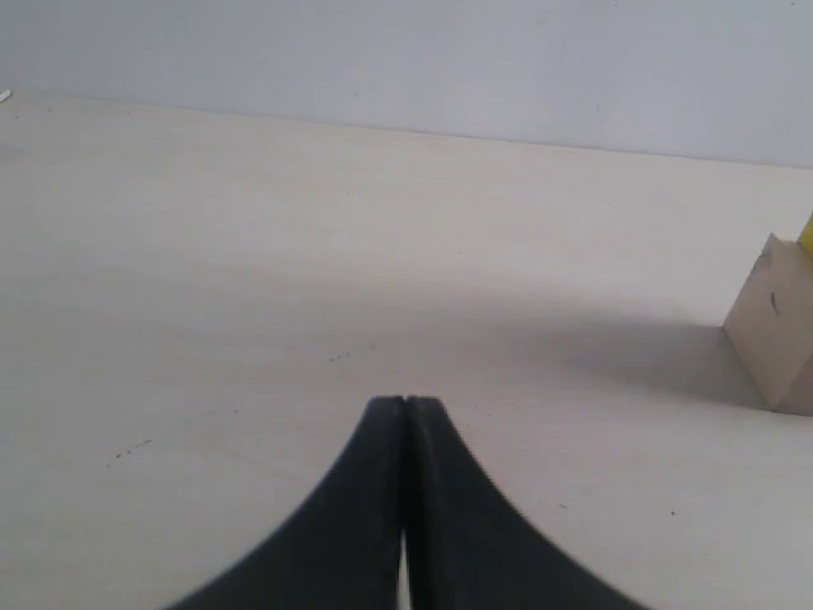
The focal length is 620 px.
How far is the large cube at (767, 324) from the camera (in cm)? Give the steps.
Physical size ≈ 10.4 cm
Opposite edges: (767, 239), (767, 404)
Size in the image = 404 - 239 = 165 px
Depth = focal length · physical size / size in the image = 620 · 10.4 / 165 = 39.1 cm
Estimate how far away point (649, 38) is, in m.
0.619
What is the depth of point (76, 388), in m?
0.344
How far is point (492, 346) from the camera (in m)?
0.404
